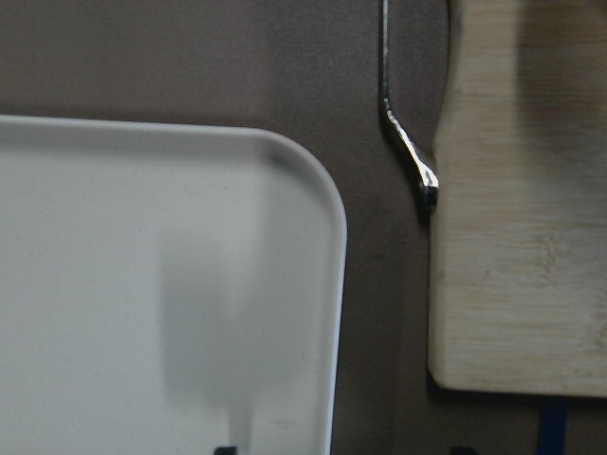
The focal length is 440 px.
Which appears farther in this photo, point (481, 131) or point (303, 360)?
point (303, 360)

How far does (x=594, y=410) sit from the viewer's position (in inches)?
5.88

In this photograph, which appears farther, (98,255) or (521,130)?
(98,255)

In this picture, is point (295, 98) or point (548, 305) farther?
point (295, 98)

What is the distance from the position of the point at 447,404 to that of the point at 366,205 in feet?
0.250

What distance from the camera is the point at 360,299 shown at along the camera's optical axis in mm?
157

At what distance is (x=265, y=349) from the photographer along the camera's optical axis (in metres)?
0.161

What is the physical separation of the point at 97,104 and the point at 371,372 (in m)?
0.143

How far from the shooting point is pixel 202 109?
0.162m

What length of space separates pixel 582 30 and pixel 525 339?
0.314 feet

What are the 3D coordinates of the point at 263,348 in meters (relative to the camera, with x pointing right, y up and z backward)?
(-0.015, -0.045, -0.161)

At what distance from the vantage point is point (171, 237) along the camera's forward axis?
0.164m

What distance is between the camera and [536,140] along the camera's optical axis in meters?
0.134

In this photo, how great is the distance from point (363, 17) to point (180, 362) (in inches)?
5.62

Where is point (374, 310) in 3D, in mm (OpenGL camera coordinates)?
(25, -30, -157)

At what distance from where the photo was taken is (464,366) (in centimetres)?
13.9

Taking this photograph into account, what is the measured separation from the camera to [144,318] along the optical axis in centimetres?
16.6

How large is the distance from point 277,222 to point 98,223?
2.73 inches

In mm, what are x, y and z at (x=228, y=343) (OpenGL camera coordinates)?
(-28, -44, -163)

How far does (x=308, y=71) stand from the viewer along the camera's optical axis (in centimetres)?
15.7

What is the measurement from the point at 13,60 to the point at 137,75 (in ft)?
0.168
